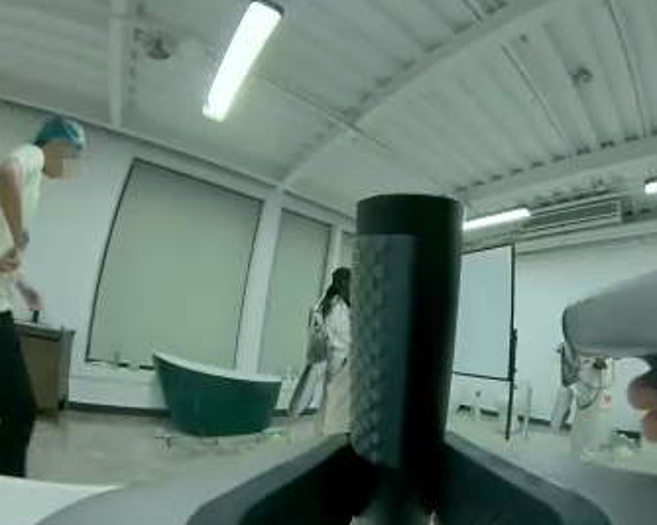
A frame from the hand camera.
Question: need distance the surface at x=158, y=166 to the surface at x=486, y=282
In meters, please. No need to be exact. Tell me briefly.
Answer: That's roughly 3.2 m.

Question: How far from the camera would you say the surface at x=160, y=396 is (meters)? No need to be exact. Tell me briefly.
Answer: Depth: 2.7 m.

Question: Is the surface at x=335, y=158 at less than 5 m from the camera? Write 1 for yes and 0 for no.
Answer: 1

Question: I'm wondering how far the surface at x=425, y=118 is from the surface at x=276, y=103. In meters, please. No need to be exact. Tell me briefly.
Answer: I'd say 1.3 m.

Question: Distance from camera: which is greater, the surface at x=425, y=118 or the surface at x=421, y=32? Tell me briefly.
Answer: The surface at x=425, y=118 lies farther out.

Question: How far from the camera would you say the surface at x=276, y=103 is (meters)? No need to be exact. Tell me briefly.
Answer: It's 2.4 m away.

